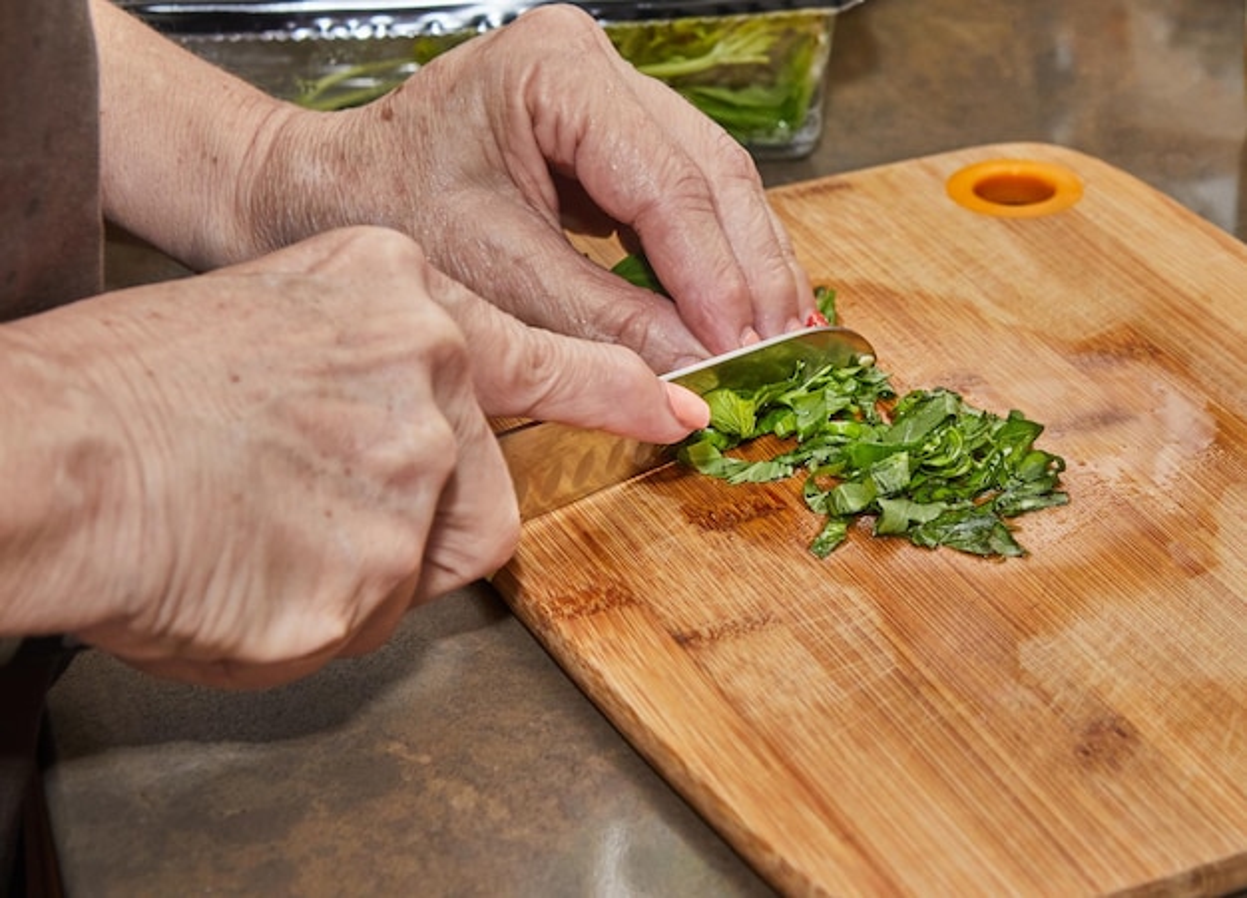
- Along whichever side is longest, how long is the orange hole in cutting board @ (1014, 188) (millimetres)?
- 43 millimetres
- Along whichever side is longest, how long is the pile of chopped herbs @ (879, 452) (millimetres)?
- 135 millimetres
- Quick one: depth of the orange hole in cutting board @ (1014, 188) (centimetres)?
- 78 centimetres
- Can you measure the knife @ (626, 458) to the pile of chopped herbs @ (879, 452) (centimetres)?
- 7 centimetres
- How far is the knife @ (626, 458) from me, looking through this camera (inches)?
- 26 inches
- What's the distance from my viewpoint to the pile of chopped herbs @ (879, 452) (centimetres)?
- 65 centimetres
